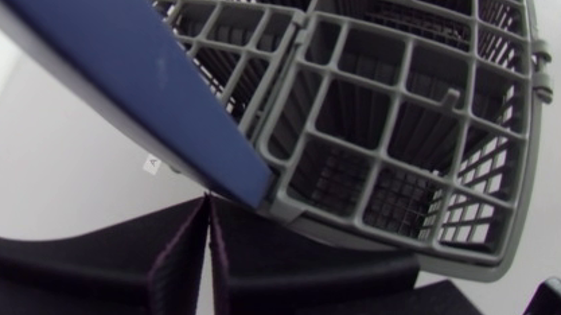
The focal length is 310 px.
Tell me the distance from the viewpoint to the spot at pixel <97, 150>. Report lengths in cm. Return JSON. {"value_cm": 24.6}
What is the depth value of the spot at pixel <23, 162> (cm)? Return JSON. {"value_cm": 27.4}
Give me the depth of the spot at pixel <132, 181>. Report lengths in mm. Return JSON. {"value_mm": 227}
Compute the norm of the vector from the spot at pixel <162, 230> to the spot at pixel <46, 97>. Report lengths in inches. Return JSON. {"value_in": 14.1}
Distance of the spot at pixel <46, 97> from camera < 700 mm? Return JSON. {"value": true}
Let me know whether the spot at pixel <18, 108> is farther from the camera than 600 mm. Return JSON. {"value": false}
